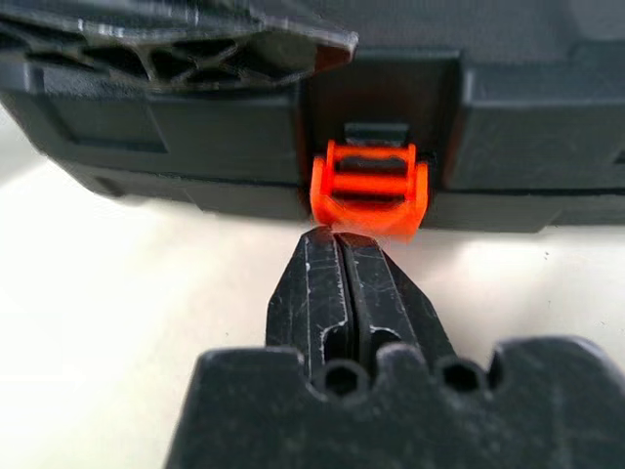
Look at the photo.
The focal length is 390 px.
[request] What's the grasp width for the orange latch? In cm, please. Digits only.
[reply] 2.9
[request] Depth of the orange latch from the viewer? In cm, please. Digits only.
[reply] 9.6
